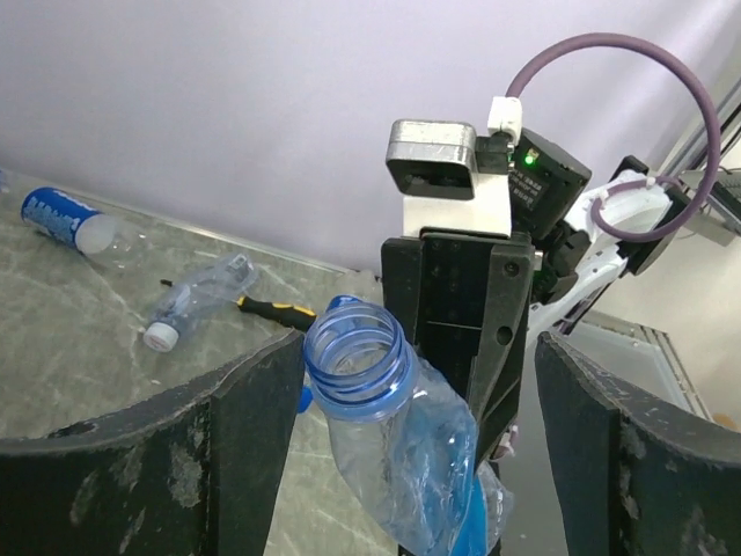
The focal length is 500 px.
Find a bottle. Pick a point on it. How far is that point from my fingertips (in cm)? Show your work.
Where the fingertips would meet: pixel (419, 340), depth: about 14.9 cm
Bottle: pixel (46, 209), depth: about 58.0 cm
Ahead = object depth - fingertip depth = 58.0 - 14.9 = 43.1 cm
Right of the fingertips: about -45.5 cm
Down from the fingertips: about -10.2 cm
Total distance = sqrt(ahead^2 + right^2 + down^2) = sqrt(43.1^2 + (-45.5)^2 + (-10.2)^2) = 63.5 cm
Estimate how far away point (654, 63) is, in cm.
66.9
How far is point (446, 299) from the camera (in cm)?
27.1
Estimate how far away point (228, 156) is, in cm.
70.5
